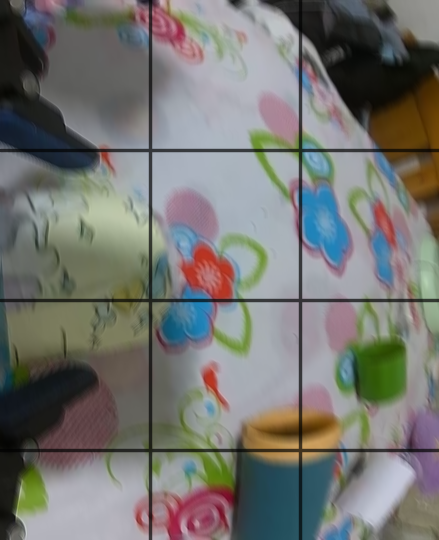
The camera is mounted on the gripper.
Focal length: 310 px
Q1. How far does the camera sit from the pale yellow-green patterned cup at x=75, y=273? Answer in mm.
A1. 85 millimetres

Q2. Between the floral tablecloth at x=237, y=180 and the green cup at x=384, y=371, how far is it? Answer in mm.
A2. 204 millimetres

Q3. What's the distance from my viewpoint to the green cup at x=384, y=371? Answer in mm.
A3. 238 millimetres

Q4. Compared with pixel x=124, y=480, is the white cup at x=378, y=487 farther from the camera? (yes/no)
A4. Yes

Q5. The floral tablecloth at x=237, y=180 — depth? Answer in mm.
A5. 218 millimetres

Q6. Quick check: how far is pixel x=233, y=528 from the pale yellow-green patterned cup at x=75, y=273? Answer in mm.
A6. 215 millimetres

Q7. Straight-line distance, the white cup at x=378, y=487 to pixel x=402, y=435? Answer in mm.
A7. 175 millimetres

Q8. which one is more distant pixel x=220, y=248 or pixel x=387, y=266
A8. Pixel x=387, y=266

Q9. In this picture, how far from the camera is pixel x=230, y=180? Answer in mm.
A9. 213 millimetres

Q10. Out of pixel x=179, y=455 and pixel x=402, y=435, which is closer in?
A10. Pixel x=179, y=455

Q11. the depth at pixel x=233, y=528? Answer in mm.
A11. 170 millimetres

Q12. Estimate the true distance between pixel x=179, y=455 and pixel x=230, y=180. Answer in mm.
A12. 182 millimetres

